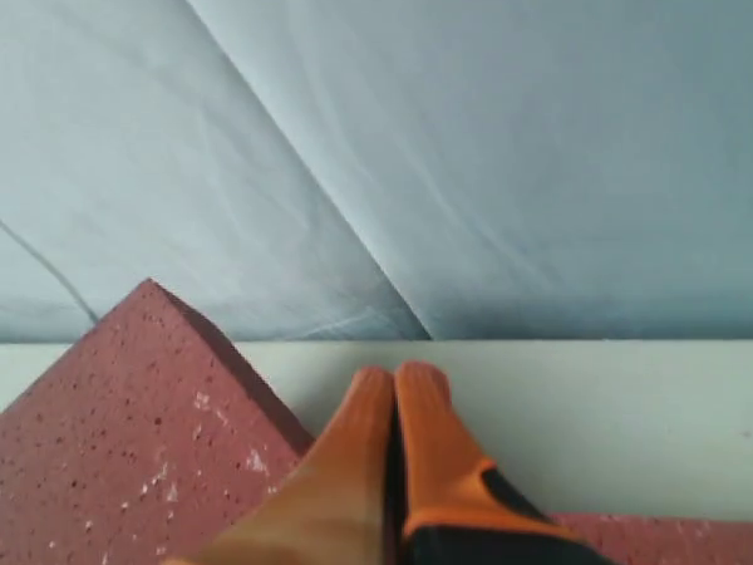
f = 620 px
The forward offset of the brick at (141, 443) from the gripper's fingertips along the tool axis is 7.7cm.
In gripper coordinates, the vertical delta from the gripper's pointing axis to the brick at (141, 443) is 6.6cm down.
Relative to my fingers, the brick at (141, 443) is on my left.
